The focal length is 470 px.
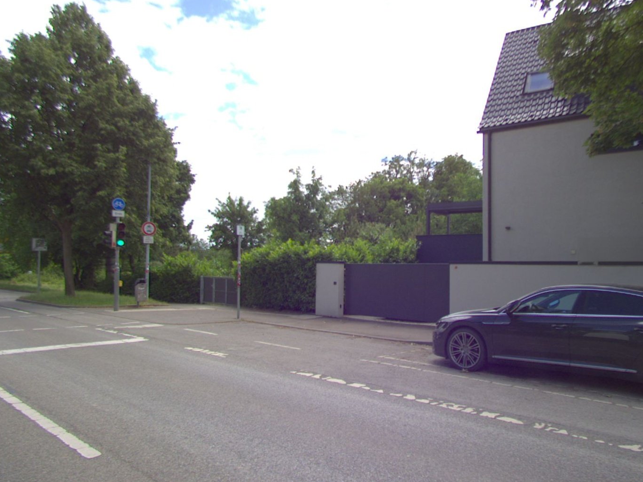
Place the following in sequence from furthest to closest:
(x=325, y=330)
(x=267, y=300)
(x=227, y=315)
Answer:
(x=267, y=300) > (x=227, y=315) > (x=325, y=330)

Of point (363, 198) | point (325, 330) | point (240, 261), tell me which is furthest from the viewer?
point (363, 198)

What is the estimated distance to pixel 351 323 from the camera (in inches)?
554

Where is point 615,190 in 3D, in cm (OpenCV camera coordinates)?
(885, -148, 1366)

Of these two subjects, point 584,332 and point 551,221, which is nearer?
point 584,332

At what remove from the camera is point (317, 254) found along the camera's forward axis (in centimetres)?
1611

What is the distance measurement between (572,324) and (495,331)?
1075mm

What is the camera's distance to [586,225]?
46.1 ft

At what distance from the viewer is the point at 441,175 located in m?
74.8

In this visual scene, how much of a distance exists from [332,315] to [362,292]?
1.32 m

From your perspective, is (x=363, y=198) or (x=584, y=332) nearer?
(x=584, y=332)

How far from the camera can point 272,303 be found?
1975cm

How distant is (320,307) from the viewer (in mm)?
15811

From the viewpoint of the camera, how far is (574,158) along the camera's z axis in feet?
47.1

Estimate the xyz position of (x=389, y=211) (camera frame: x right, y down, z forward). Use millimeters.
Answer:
(8569, -3581, 58662)

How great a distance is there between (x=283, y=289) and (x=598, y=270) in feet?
36.8

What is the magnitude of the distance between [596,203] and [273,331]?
10.4 metres

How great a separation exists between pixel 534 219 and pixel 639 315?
9910mm

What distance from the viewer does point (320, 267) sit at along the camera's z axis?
15888 mm

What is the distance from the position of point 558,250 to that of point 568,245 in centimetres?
34

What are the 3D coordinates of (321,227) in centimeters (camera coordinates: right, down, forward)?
(-2, -128, 4643)

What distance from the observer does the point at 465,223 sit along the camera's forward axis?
43.1 metres

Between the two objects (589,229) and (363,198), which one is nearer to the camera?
(589,229)
